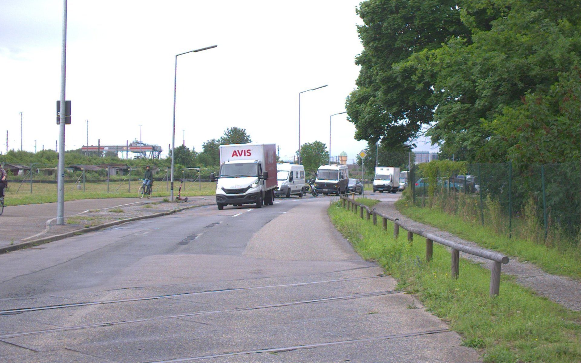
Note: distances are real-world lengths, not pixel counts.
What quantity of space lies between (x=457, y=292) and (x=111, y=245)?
33.7 ft

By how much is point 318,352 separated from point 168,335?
1632 millimetres

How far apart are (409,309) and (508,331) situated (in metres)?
2.49

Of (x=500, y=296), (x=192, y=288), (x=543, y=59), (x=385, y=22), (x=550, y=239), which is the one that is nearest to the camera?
(x=500, y=296)

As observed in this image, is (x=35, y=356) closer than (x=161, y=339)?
Yes

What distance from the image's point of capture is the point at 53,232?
81.3 feet

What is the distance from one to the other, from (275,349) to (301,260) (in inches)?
356

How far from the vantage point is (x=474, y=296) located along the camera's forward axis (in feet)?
38.9

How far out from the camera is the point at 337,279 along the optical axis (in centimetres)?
1528

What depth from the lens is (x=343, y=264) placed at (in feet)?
57.6

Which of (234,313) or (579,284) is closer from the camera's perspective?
(234,313)

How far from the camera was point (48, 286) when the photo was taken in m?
13.7

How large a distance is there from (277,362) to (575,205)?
14.7 metres

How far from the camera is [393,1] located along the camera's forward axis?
139ft

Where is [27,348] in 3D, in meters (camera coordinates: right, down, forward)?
(-2.26, 1.47, 9.01)

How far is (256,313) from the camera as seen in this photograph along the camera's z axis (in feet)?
37.1

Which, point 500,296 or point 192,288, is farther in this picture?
point 192,288

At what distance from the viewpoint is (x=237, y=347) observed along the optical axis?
9.07 m

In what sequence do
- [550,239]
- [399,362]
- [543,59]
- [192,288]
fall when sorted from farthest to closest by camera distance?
[543,59] → [550,239] → [192,288] → [399,362]

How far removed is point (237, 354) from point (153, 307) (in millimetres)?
3085

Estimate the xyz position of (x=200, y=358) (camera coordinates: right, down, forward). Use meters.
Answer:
(-0.72, 1.48, 8.54)

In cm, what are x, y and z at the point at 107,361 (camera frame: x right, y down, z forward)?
(-146, 147, 835)

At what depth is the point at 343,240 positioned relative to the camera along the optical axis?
23.2 meters
